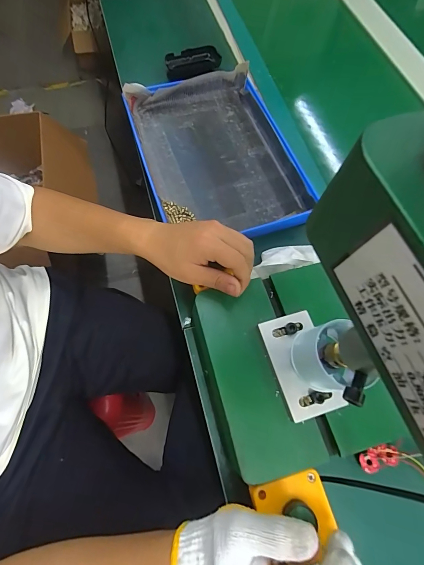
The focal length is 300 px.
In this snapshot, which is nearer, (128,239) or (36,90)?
(128,239)

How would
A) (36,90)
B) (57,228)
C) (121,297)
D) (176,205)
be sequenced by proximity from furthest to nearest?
1. (36,90)
2. (121,297)
3. (176,205)
4. (57,228)

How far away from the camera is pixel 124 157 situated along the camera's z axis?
1.289 meters

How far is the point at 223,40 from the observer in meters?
0.595

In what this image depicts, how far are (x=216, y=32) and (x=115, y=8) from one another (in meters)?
0.259

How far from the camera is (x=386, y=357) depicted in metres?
0.102

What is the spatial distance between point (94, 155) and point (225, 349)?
4.260ft

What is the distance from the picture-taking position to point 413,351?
8.9 centimetres

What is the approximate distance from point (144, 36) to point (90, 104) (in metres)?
0.967

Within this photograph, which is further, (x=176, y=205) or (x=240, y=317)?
(x=176, y=205)

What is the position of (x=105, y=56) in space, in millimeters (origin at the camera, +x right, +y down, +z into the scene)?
(-507, -1082, 1285)

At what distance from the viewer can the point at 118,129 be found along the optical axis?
48.94 inches

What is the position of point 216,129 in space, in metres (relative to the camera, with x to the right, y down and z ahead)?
(0.007, -0.281, 0.520)

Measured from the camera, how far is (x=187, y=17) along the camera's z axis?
651mm

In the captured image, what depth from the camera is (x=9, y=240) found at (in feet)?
1.225

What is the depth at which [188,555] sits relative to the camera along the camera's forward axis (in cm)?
31.2

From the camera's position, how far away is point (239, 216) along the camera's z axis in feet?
1.526

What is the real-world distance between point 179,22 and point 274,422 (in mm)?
818

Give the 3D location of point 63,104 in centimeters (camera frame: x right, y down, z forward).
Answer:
(-79.3, -96.0, 145.5)

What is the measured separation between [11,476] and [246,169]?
54.7 centimetres

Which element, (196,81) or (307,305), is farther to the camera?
(196,81)

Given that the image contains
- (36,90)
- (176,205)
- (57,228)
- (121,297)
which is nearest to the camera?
(57,228)

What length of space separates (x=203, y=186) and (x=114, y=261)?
31.88 inches
